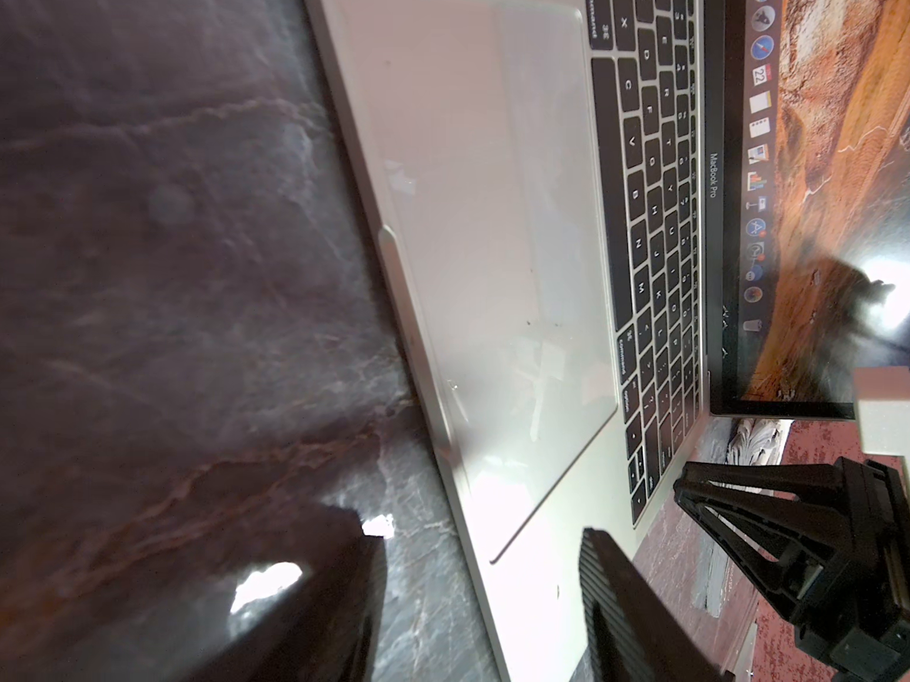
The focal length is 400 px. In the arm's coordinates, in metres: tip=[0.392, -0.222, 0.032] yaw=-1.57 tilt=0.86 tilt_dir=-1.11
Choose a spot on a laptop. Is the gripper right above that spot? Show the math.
Laptop: at (634, 154)
Spot straight below the gripper: (429, 515)
Offset right in the picture ≈ 0.098 m
Offset up in the picture ≈ 0.106 m
Picture right, in the arm's axes = (cos(yaw), sin(yaw)) = (cos(-1.57), sin(-1.57)) = (0.001, -1.000)
Picture up, in the arm's axes = (-sin(yaw), cos(yaw)) = (1.000, 0.001)
Move = offset right × picture right + offset up × picture up = 0.098 × (0.001, -1.000) + 0.106 × (1.000, 0.001) = (0.106, -0.098) m
New position = tip + move = (0.392, -0.222) + (0.106, -0.098) = (0.498, -0.320) m
Distance to move = √(0.106² + (-0.098)²) = 0.144 m
Lined up (within 0.02 m)? 0.144 ≥ 0.02, so no
